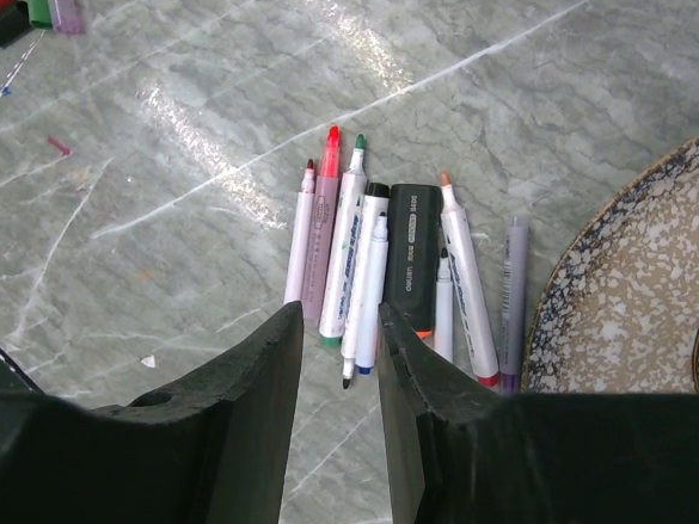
Prompt: Can you tell if the spot at pixel 570,103 is more than 0.5m away from the camera?
Response: No.

Prompt: What's the z-distance of the spot at pixel 664,216 from the camera (metres)? Just the number.
Response: 0.212

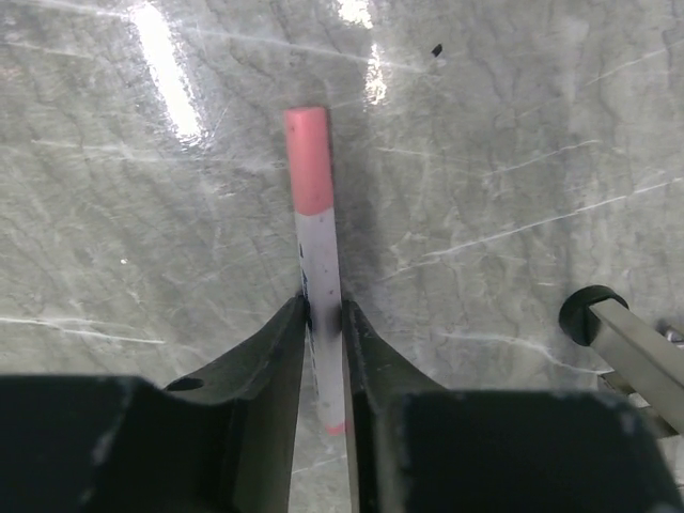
Prompt: Can you tell if the spot at pixel 547,156 is more than 0.077m away from the camera?
Response: Yes.

Prompt: What's the z-distance of the spot at pixel 104,151 from the camera (metres)? Just the number.
Response: 0.126

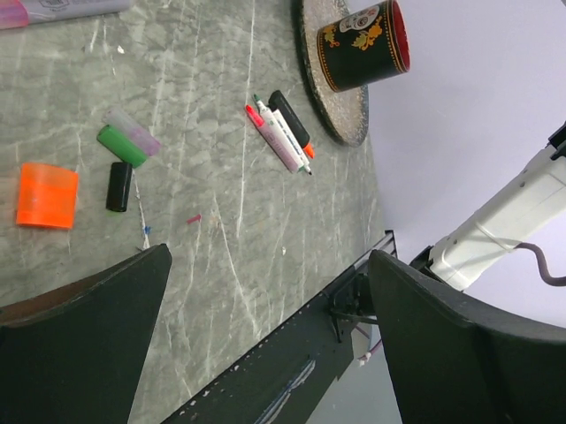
Prompt: Can you tell if the spot at pixel 225,276 is more than 0.7m away from the camera?
Response: No.

Prompt: What's the z-distance of the spot at pixel 266,228 from the camera (metres)? Just the number.
Response: 0.364

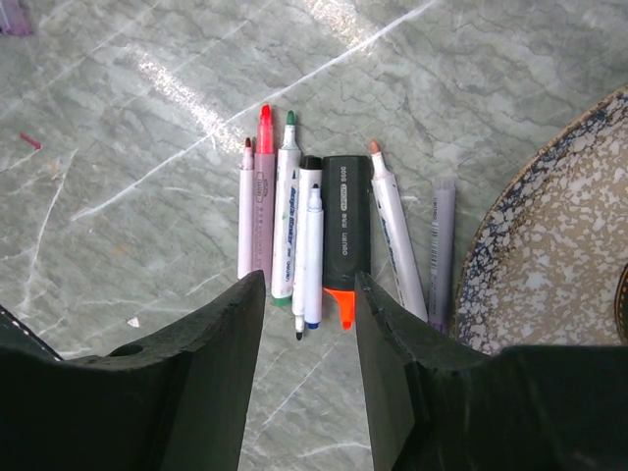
Prompt: Can you tell if the spot at pixel 212,456 is more than 0.06m away from the camera?
Response: Yes.

Prompt: What's the z-distance of the spot at pixel 542,210 from the camera (metres)? Just the number.
Response: 0.187

